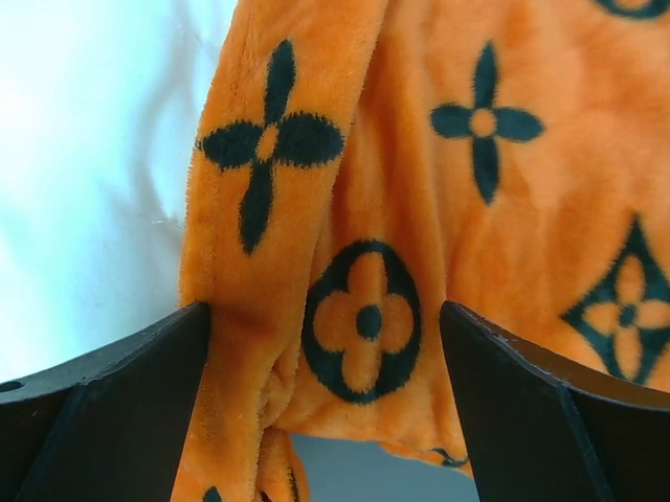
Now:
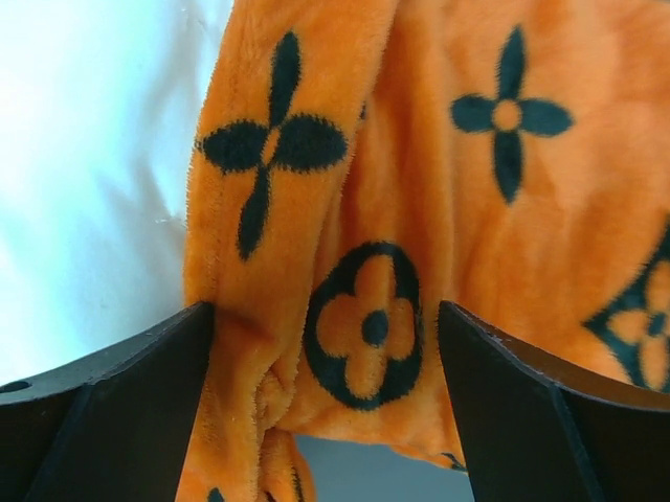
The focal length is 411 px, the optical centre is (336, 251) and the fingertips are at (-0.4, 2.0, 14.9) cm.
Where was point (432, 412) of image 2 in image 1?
[425, 404]
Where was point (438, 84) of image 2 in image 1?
[418, 93]
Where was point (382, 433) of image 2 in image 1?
[378, 427]
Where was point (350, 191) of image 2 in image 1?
[340, 192]
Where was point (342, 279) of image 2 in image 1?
[336, 276]
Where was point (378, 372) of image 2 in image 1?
[373, 366]
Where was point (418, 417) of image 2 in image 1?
[412, 409]
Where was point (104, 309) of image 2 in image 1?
[99, 307]
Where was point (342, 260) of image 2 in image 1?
[335, 259]
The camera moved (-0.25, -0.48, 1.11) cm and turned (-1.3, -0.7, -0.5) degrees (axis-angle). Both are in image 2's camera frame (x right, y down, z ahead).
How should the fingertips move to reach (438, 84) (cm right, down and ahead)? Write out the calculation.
In image 1: (418, 93)
Lens distortion: small, but the shift is too small to rely on once the turn is undone
Depth ≈ 14.9 cm
Right of the camera = (x - centre x) * depth / focal length = (438 - 336) * 14.9 / 411 = 3.7 cm
Down from the camera = (y - centre y) * depth / focal length = (84 - 251) * 14.9 / 411 = -6.1 cm
Offset = (right, down, depth) - fingertips = (3.7, -6.1, 14.9) - (-0.4, 2.0, 14.9) = (4.1, -8.1, 0.0) cm
Between the fingers? no
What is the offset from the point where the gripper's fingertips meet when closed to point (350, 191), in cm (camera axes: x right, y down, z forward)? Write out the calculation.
In image 1: (340, 192)
Lens distortion: small
With the camera's turn undone = (340, 192) rotated by (1.3, 0.7, 0.5) degrees = (346, 182)
Shift in y = 182 - 191 = -9 px, too small to triangulate
Depth ≈ 14.8 cm
Right of the camera = (x - centre x) * depth / focal length = (350 - 336) * 14.8 / 411 = 0.5 cm
Down from the camera = (y - centre y) * depth / focal length = (191 - 251) * 14.8 / 411 = -2.2 cm
Offset = (right, down, depth) - fingertips = (0.5, -2.2, 14.8) - (-0.4, 2.0, 14.9) = (0.9, -4.2, -0.1) cm
Between the fingers? no
